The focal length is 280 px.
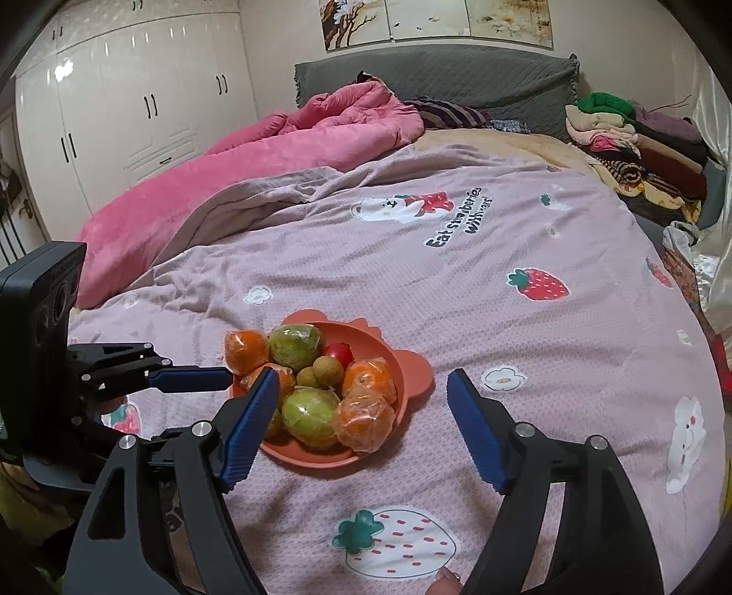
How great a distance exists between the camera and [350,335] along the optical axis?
0.834ft

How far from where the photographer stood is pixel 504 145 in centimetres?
89.4

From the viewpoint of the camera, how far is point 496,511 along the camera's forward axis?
0.125 metres

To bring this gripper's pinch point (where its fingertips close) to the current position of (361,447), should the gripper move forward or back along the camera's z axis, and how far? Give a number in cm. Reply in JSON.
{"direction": "forward", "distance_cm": 2.3}

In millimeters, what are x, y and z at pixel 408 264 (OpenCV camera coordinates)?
(53, -43, 324)

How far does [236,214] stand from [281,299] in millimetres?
243

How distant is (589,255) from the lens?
11.81 inches

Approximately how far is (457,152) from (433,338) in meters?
0.578

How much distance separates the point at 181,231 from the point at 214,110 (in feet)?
8.101

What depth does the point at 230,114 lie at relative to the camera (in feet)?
6.709

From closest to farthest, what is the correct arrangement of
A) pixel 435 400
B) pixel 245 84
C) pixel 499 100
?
pixel 435 400, pixel 499 100, pixel 245 84

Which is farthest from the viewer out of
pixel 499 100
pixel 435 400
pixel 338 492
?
pixel 499 100

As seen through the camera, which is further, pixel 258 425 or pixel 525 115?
pixel 525 115

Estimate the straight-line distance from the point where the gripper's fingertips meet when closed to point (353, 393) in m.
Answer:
0.053

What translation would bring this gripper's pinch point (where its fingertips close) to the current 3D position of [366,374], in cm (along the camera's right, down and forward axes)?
(0.2, 1.6, 7.0)

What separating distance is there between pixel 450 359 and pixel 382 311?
86 mm

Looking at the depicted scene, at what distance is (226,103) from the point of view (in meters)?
1.942

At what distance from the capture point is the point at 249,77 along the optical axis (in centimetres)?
199.5

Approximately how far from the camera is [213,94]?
178.2 cm

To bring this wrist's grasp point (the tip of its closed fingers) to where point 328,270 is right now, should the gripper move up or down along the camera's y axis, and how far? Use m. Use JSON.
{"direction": "up", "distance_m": 0.073}

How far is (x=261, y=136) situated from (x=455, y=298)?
1500mm

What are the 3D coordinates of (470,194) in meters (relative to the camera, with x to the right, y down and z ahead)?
(0.207, -0.208, 0.487)

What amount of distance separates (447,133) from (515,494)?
4.624 ft

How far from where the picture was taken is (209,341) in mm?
277

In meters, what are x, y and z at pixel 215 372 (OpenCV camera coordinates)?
(-0.101, 0.048, 0.169)

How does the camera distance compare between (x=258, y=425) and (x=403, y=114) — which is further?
(x=403, y=114)

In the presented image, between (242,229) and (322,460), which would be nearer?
(322,460)
